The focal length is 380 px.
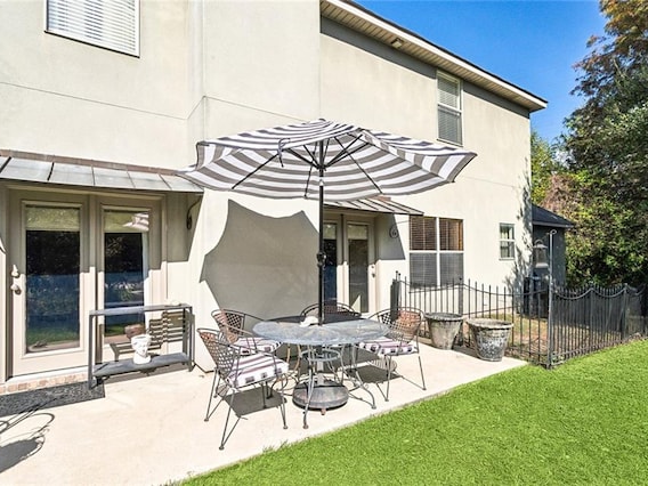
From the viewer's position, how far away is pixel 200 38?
610 centimetres

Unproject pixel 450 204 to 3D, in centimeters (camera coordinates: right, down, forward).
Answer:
(348, -106, 1055)

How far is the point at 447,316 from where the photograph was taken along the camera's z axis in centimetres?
753

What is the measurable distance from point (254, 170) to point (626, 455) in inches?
203

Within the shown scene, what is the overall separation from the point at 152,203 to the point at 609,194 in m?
15.7

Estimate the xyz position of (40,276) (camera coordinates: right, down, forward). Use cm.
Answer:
(-423, 50, 545)

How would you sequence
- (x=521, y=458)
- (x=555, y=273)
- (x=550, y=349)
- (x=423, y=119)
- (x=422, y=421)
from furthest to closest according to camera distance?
1. (x=555, y=273)
2. (x=423, y=119)
3. (x=550, y=349)
4. (x=422, y=421)
5. (x=521, y=458)

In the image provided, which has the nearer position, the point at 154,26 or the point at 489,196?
the point at 154,26

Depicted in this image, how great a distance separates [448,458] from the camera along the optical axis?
3609mm

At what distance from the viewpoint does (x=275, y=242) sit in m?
6.66

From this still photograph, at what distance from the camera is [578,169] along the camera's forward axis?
51.6 feet

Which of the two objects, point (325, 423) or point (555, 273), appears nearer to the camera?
point (325, 423)

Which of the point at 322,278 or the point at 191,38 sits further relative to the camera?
the point at 191,38

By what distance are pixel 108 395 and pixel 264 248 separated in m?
3.10

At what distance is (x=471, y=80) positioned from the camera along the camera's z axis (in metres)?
11.2

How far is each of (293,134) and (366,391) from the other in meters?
3.50

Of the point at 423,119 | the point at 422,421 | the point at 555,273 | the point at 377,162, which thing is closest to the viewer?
the point at 422,421

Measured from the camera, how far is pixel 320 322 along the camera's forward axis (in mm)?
4997

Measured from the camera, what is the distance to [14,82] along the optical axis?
526cm

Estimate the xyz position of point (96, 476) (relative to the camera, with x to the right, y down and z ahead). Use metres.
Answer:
(-1.98, 2.03, 3.20)

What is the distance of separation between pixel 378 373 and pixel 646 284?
845 centimetres

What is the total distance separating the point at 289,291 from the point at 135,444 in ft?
11.6

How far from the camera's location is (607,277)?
49.9ft
